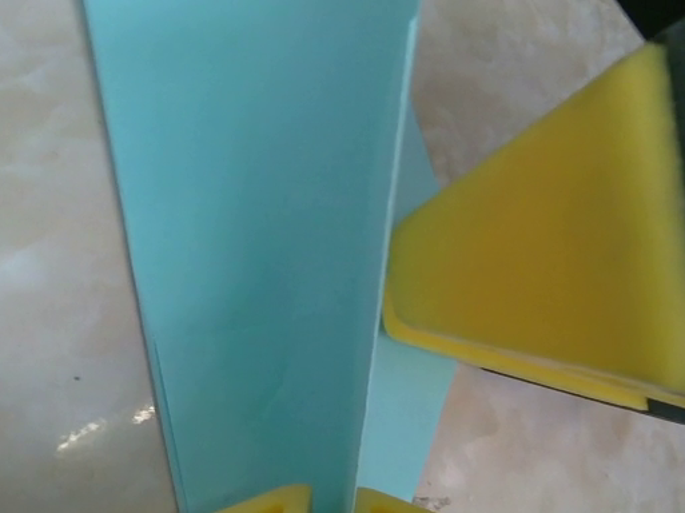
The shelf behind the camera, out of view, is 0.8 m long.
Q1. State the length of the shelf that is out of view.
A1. 0.8 m

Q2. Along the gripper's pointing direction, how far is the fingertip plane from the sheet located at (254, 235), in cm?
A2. 4.1 cm

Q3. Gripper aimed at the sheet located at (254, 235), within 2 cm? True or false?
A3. False

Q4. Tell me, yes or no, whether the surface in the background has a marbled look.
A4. Yes, it looks marbled.

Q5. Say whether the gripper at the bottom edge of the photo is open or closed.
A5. The two yellow fingertips have only a small gap between them, so the gripper looks nearly closed.

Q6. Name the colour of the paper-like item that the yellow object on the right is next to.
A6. Light blue or teal

